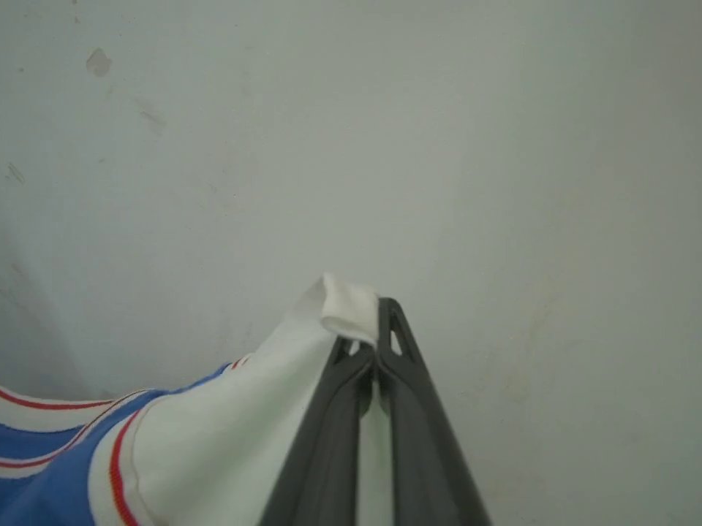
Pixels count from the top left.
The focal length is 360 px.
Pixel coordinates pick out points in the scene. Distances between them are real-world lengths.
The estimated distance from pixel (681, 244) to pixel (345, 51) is 10.4 inches.
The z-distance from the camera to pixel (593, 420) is 10.2 inches.
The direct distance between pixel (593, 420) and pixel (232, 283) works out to 11.2 inches.
